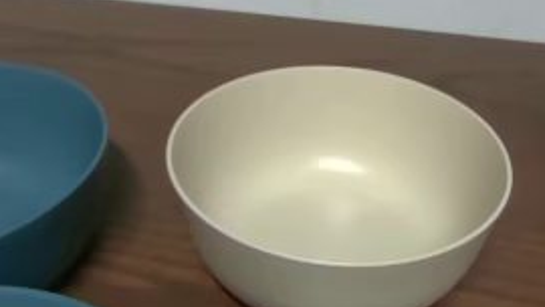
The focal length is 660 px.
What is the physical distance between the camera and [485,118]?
0.47 metres

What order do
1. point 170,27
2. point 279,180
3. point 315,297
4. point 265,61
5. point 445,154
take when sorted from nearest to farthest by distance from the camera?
point 315,297 < point 445,154 < point 279,180 < point 265,61 < point 170,27

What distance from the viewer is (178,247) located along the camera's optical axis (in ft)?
1.15

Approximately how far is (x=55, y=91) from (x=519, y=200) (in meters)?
0.27

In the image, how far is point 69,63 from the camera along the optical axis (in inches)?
20.54

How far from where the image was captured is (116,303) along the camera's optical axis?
318 mm

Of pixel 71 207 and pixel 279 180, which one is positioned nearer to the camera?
pixel 71 207

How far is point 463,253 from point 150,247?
16.3cm

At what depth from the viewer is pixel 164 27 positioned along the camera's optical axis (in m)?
0.59

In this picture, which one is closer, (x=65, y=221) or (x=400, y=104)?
(x=65, y=221)

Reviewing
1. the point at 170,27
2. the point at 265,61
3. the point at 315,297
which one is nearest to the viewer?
the point at 315,297

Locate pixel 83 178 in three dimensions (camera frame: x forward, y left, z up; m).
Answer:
(0.289, 0.078, -0.010)

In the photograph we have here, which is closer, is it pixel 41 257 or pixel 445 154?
pixel 41 257

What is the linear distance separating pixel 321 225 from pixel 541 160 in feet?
0.56

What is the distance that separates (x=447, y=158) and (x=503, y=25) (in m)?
0.29

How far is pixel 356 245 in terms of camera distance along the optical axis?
13.66 inches

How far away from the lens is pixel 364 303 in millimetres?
273

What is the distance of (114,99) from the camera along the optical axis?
476 mm

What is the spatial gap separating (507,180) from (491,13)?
0.34 metres

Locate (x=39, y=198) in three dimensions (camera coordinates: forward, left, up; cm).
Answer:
(36.1, 12.0, -2.3)

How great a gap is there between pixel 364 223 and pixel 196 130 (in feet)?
0.34

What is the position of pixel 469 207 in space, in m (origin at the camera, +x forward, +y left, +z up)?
(0.322, -0.100, -0.027)

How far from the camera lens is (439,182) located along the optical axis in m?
0.35
